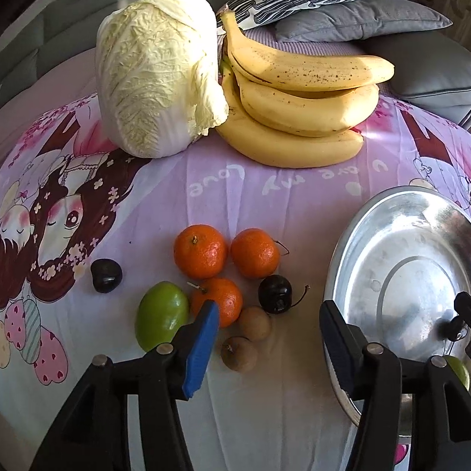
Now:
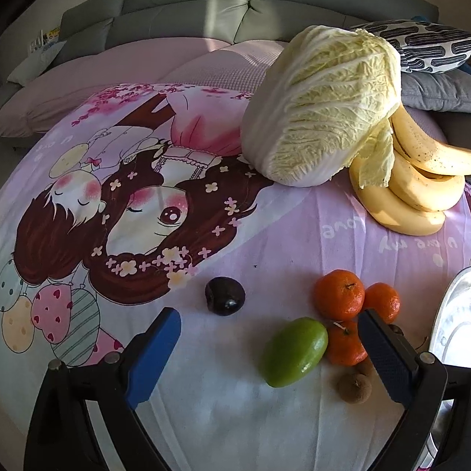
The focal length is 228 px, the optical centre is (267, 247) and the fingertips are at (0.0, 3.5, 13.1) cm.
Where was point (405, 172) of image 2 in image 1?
[266, 100]
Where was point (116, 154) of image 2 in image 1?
[36, 182]
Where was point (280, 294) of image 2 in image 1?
[151, 263]
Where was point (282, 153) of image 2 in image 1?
[129, 133]
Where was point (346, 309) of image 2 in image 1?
[195, 265]
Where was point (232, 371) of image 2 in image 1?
[123, 342]
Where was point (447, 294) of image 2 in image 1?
[353, 223]
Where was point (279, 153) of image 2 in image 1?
[127, 134]
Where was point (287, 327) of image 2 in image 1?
[145, 293]
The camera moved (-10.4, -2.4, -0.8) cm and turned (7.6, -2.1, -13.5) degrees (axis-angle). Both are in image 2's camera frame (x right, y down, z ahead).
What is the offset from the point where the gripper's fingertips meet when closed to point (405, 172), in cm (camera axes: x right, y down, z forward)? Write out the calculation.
In image 1: (266, 100)
Lens distortion: too large to triangulate
Estimated depth ~ 18.8 cm
Right of the camera ~ 13.6 cm
Down from the camera ~ -7.4 cm
Offset = (right, down, depth) - fingertips = (13.6, -7.4, 18.8) - (0.0, 3.5, 13.1) = (13.6, -10.9, 5.7) cm
Between the fingers? no
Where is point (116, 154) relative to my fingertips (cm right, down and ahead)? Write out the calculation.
In image 1: (36, 182)
Lens distortion: too large to triangulate
Estimated depth ~ 21.5 cm
Right of the camera ~ -18.4 cm
Down from the camera ~ -11.2 cm
Offset = (right, down, depth) - fingertips = (-18.4, -11.2, 21.5) - (0.0, 3.5, 13.1) = (-18.4, -14.7, 8.4) cm
Between the fingers? no
